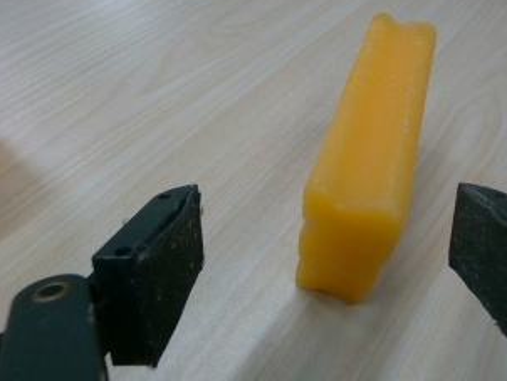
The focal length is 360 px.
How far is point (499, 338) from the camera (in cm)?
14.3
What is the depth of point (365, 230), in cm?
11.3
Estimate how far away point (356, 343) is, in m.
0.141
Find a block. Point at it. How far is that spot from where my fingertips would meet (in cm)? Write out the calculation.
Where the fingertips would meet: pixel (331, 200), depth ≈ 11.2 cm
Block: pixel (366, 172), depth ≈ 12.1 cm
Ahead = object depth − fingertip depth = 12.1 − 11.2 = 0.9 cm
Right of the fingertips ≈ 1.2 cm
Down from the fingertips ≈ -0.9 cm
Straight-line distance = √(ahead² + right² + down²) = √(0.9² + 1.2² + (-0.9)²) = 1.7 cm
